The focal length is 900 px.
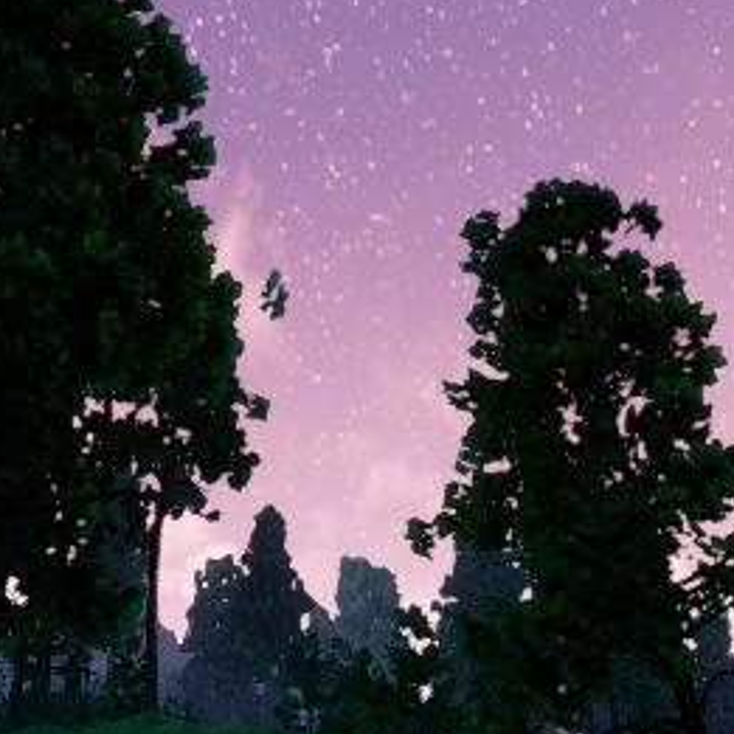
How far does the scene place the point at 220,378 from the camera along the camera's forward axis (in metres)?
17.1

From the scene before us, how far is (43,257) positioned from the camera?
37.8ft

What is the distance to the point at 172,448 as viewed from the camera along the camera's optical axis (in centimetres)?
5712

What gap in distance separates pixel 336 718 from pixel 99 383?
42.9m

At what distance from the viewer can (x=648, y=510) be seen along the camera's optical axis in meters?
17.9

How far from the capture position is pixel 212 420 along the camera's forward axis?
55812 millimetres

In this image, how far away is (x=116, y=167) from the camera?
14.5 meters

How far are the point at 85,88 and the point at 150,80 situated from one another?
112 inches

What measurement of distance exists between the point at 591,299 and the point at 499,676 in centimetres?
834

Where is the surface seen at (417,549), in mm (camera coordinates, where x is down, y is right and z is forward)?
(4195, 929, 21307)

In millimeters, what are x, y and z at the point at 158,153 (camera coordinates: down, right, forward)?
(-4101, -4069, 16866)

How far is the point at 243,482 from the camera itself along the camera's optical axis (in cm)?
5834

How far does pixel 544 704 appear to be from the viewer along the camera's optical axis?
17096mm

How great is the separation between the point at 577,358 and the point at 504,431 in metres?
2.22

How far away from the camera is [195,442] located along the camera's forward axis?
190 feet

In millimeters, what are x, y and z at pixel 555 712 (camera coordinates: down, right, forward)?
(6168, 3116, 17056)
